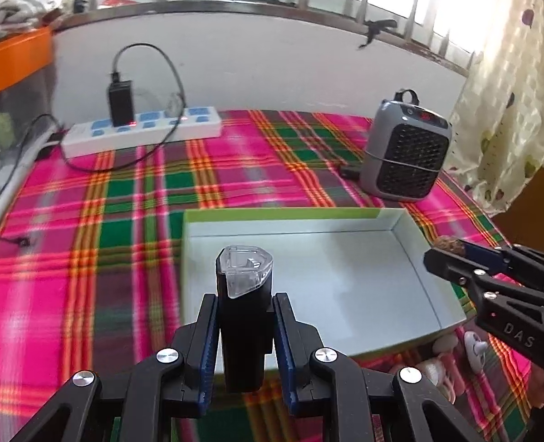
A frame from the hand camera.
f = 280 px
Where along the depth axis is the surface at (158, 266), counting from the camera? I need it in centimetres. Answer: 23.4cm.
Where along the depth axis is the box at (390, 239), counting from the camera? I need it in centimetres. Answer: 30.6cm.
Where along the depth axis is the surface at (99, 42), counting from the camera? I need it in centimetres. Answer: 38.0cm.
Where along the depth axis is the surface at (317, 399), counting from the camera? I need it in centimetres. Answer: 6.3cm.
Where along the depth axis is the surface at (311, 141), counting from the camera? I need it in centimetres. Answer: 46.1cm.
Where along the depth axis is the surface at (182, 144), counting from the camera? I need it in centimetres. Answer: 39.2cm.
